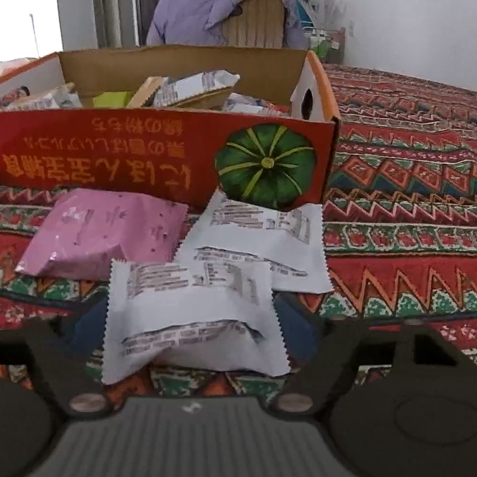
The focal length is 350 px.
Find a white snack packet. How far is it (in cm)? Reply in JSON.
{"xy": [196, 315], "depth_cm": 12.5}
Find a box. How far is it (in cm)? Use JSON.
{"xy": [172, 153], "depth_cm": 20.9}
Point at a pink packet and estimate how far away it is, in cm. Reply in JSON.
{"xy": [91, 228], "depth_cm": 18.8}
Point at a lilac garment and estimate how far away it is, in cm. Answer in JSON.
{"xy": [193, 8], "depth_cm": 103.6}
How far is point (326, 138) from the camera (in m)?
0.181
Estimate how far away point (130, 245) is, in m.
0.180
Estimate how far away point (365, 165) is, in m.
0.278
